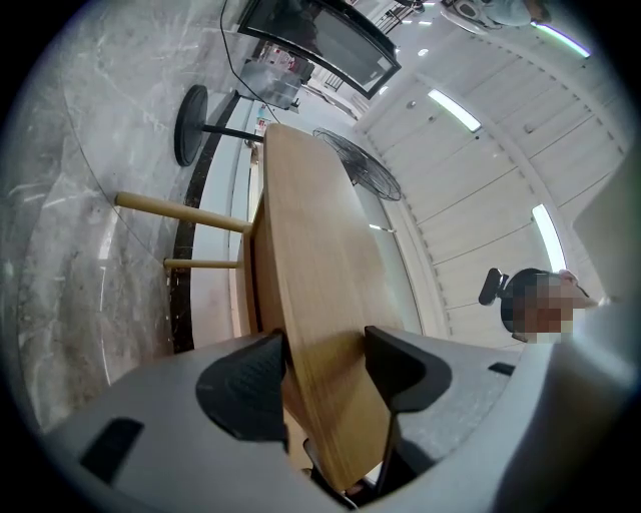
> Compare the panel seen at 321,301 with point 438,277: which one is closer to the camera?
panel seen at 321,301
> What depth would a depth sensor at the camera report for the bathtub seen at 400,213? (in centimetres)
bathtub not found
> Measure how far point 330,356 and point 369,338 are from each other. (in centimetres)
2.7
